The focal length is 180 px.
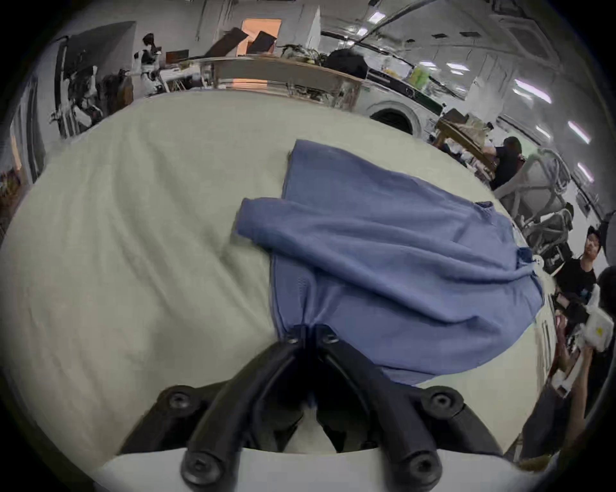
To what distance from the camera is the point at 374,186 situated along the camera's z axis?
0.203m

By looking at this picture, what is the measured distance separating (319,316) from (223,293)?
0.071m

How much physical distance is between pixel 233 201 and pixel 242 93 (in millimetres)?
692

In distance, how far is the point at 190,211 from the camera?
127 mm

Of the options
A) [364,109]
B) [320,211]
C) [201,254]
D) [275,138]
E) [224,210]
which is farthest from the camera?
[364,109]

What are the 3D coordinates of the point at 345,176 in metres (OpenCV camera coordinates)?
(0.043, -0.082, 0.199)

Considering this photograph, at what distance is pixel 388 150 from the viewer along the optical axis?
0.354 meters

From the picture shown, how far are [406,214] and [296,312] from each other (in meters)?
0.177

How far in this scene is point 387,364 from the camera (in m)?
0.116

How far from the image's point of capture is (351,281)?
0.147 m

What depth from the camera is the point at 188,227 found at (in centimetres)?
11.9

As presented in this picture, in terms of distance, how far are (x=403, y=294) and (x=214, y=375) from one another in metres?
0.154

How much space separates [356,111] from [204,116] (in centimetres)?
100.6

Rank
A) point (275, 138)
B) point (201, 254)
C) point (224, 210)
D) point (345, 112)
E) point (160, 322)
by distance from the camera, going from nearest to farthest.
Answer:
point (160, 322) < point (201, 254) < point (224, 210) < point (275, 138) < point (345, 112)

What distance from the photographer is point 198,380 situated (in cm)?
6.9

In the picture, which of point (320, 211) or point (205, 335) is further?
point (320, 211)

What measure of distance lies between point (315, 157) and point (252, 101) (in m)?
0.427

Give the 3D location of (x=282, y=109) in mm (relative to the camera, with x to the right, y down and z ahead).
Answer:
(-68, -357, 385)

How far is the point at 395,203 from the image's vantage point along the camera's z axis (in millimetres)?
204

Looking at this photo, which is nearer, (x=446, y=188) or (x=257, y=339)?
(x=257, y=339)

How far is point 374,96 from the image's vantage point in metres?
0.806

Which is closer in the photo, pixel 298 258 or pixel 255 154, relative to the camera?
pixel 298 258

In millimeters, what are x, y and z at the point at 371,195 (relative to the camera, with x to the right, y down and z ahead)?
(72, -58, 196)
